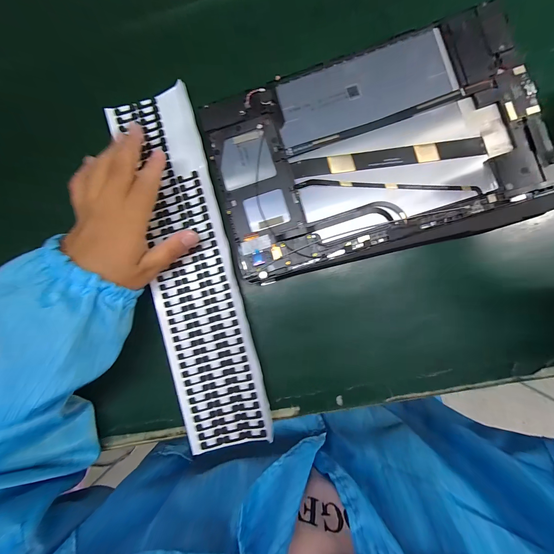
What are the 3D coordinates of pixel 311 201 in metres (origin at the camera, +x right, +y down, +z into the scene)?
(0.027, -0.059, 0.195)

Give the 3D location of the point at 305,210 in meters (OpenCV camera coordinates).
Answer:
(0.022, -0.052, 0.195)

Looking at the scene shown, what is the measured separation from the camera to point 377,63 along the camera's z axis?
0.19m

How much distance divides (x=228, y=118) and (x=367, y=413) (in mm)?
296

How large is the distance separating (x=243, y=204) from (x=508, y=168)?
0.20m

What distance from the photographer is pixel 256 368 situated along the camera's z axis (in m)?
0.21

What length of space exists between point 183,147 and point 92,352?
18.0cm

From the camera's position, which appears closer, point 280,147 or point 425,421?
point 280,147

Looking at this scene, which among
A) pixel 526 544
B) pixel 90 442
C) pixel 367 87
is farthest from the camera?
pixel 90 442

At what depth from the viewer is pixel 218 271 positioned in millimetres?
220

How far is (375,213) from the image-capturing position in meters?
0.19

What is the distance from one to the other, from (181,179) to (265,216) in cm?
8.9

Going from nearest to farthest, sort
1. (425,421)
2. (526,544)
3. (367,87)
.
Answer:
(526,544)
(367,87)
(425,421)

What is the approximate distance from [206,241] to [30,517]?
0.692ft

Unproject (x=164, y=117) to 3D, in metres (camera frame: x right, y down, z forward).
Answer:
(-0.103, -0.145, 0.228)

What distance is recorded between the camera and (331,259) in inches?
7.67

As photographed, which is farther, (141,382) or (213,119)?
(141,382)

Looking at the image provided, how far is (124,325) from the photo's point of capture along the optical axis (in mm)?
192

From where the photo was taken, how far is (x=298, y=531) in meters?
0.16

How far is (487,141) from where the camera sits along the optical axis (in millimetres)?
185

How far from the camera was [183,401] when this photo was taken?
219mm

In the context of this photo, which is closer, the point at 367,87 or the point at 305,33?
the point at 367,87

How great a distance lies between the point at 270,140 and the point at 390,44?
4.65 inches
